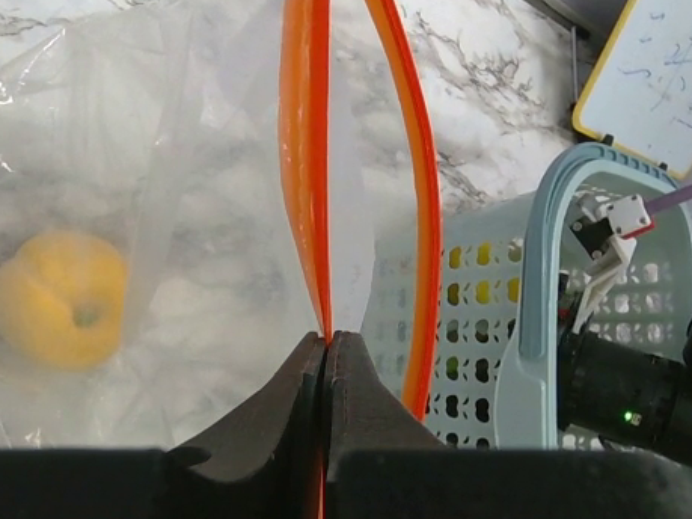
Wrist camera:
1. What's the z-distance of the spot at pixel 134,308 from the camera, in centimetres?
32.6 cm.
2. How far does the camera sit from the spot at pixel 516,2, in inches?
24.0 in.
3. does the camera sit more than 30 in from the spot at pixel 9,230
No.
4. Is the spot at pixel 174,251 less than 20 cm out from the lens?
No.
